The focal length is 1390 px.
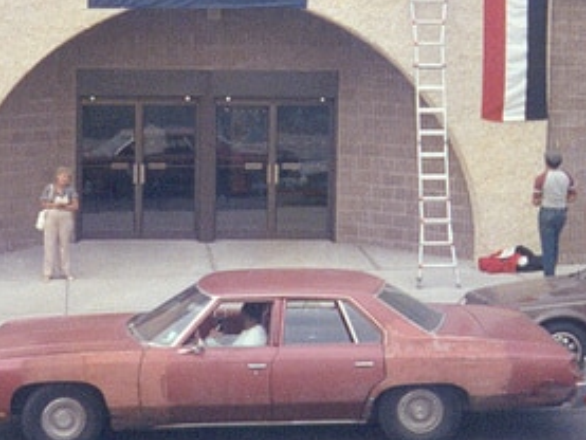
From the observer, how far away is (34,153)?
19.8 metres

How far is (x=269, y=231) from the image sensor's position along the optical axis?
2072cm

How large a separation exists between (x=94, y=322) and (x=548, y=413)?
3786 mm

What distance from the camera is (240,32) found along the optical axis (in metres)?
20.1

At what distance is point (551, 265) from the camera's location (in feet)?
55.4

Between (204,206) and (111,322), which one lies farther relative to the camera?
(204,206)

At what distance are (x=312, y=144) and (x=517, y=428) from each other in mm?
10026

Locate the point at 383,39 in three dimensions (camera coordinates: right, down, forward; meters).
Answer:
(1.15, -2.30, 17.82)

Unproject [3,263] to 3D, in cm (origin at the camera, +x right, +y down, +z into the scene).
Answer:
(-397, 60, 1887)

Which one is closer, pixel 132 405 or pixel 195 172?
pixel 132 405

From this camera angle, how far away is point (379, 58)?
1983 cm

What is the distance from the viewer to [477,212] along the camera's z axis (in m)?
18.2

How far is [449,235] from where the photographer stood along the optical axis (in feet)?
58.1

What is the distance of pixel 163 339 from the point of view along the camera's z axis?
10.3 metres

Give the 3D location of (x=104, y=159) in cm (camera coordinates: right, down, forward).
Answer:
(-277, -89, 2038)

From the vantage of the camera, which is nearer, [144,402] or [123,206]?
[144,402]

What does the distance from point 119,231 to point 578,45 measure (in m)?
7.07

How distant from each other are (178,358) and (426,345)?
5.97ft

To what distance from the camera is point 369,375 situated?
10221 mm

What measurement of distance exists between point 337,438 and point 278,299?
120cm

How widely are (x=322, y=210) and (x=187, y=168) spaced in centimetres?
211
